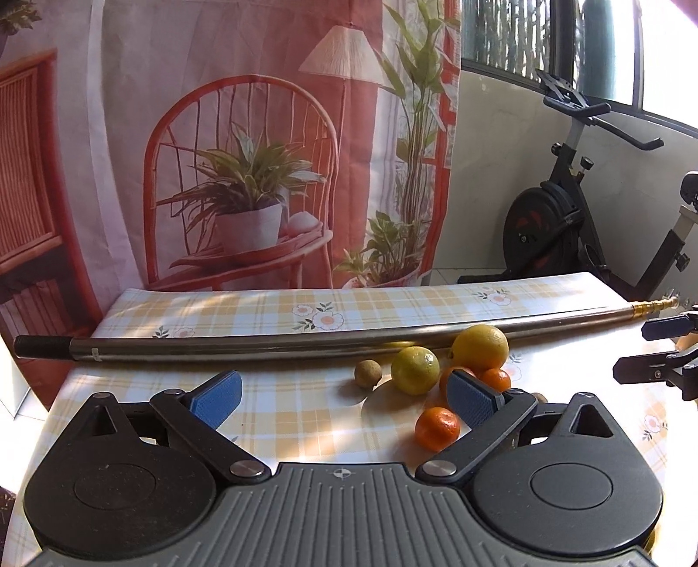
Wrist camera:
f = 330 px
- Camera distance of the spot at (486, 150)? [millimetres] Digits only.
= 1288
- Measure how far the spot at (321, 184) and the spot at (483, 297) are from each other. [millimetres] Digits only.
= 408
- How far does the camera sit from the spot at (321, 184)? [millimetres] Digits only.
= 673
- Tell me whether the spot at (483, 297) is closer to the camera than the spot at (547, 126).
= Yes.
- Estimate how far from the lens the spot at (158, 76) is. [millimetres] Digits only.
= 348
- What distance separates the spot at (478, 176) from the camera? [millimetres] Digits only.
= 1346
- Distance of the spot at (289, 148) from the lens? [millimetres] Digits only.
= 572
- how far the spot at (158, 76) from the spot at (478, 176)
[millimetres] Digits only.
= 1363
